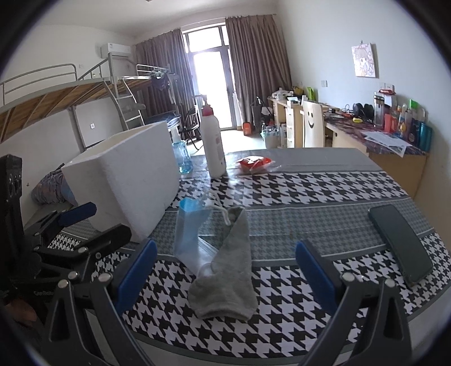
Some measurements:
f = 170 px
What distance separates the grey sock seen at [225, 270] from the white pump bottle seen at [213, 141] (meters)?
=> 0.28
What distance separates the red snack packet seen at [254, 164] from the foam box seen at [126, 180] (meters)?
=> 0.28
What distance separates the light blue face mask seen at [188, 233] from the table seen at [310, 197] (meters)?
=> 0.23
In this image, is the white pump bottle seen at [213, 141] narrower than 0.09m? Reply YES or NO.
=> YES
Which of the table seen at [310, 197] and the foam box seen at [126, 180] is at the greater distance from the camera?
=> table
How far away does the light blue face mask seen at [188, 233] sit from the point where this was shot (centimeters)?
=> 22
